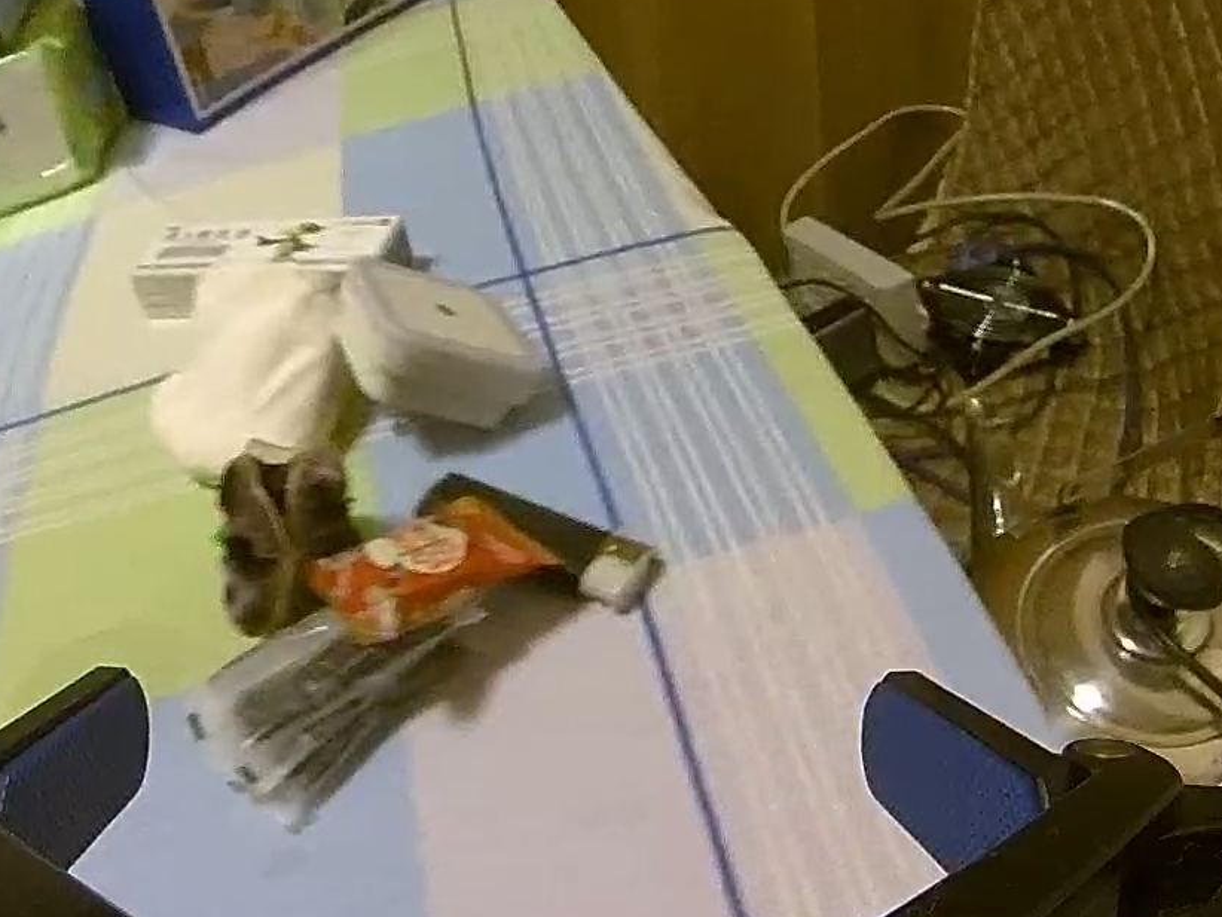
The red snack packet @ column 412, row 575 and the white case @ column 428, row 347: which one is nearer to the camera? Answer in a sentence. The red snack packet @ column 412, row 575 and the white case @ column 428, row 347 differ in depth, and the closer of them is the red snack packet.
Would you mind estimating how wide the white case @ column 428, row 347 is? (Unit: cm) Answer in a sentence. The white case @ column 428, row 347 has a width of 7.4 cm.
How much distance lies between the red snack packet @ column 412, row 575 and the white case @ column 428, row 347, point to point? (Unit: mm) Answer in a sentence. Measured point to point, the red snack packet @ column 412, row 575 and the white case @ column 428, row 347 are 97 mm apart.
